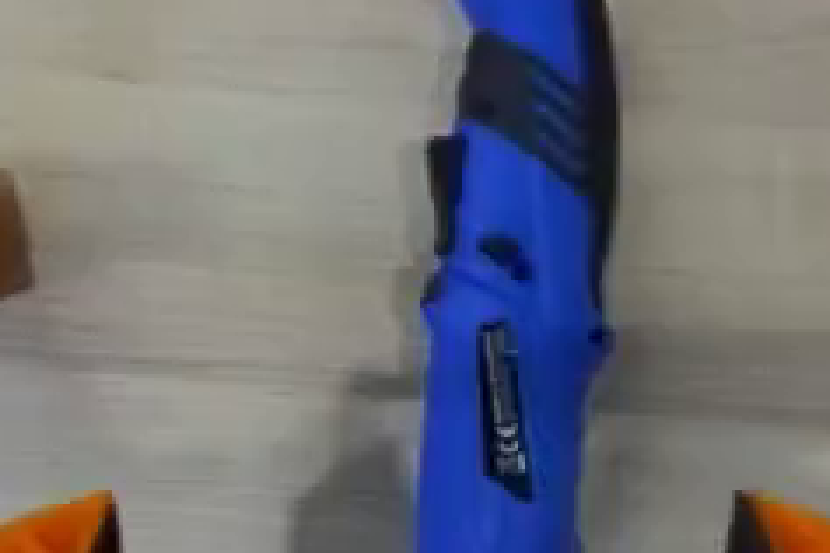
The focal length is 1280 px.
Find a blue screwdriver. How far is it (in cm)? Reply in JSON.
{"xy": [527, 152], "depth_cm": 35.7}
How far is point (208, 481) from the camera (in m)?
0.40
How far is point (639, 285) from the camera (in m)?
0.40
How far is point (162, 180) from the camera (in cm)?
39.6
